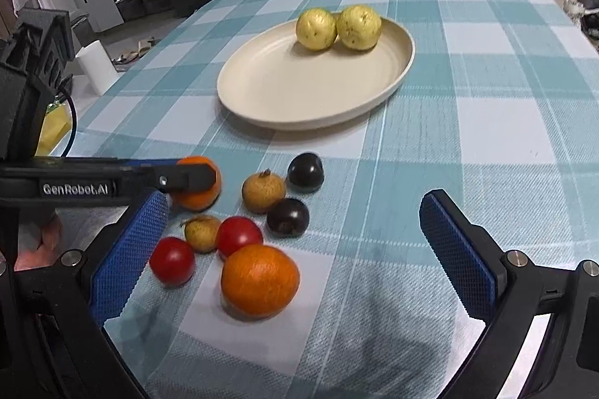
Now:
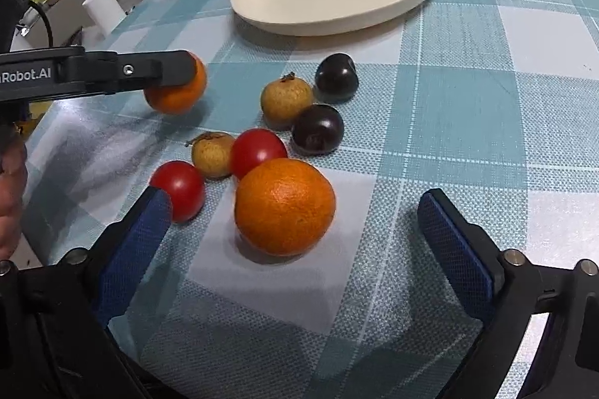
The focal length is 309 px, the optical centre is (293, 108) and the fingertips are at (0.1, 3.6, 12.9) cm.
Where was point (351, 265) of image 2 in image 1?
[311, 324]
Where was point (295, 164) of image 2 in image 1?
[268, 250]
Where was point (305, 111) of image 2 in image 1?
[278, 203]
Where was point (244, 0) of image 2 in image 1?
[228, 90]
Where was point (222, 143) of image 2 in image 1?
[210, 225]
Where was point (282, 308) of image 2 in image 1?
[257, 355]
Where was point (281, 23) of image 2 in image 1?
[261, 119]
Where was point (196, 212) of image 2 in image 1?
[188, 278]
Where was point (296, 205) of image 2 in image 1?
[267, 281]
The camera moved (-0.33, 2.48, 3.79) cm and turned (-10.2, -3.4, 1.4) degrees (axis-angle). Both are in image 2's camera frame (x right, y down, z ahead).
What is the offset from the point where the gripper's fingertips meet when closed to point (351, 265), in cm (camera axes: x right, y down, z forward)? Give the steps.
Same point in image 1: (311, 324)
Lens distortion: too large to triangulate
Estimated depth ≈ 12.0 cm
Right of the camera ≈ 2.5 cm
Down from the camera ≈ 6.8 cm
Offset = (right, down, depth) − fingertips = (2.5, 6.8, 12.0) − (0.1, 3.6, 12.9) = (2.4, 3.2, -0.9) cm
Would the fingertips close on that exact spot? no
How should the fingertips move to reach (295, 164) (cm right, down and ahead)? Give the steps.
Same point in image 1: (268, 250)
Lens distortion: too large to triangulate
Estimated depth ≈ 12.4 cm
Right of the camera = (x − centre x) × depth ÷ focal length = (295 − 293) × 12.4 ÷ 309 = 0.1 cm
Down from the camera = (y − centre y) × depth ÷ focal length = (164 − 108) × 12.4 ÷ 309 = 2.2 cm
Offset = (right, down, depth) − fingertips = (0.1, 2.2, 12.4) − (0.1, 3.6, 12.9) = (0.0, -1.4, -0.5) cm
Would the fingertips close on that exact spot? maybe
